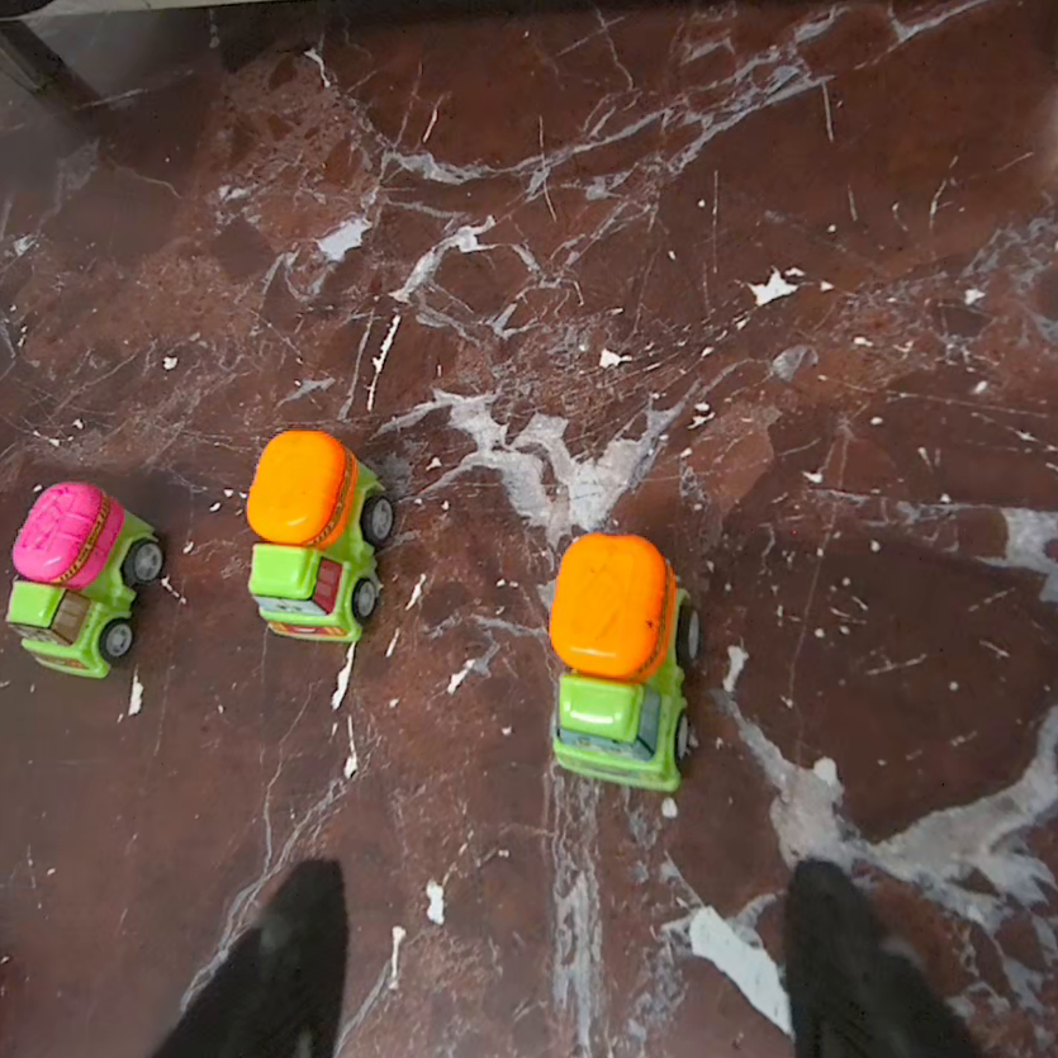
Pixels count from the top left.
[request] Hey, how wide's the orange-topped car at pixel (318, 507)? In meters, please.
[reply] The orange-topped car at pixel (318, 507): about 0.036 m.
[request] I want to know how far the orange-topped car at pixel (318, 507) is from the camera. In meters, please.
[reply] 0.229 m or so.
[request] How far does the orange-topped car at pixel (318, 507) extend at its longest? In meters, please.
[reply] close to 0.053 m
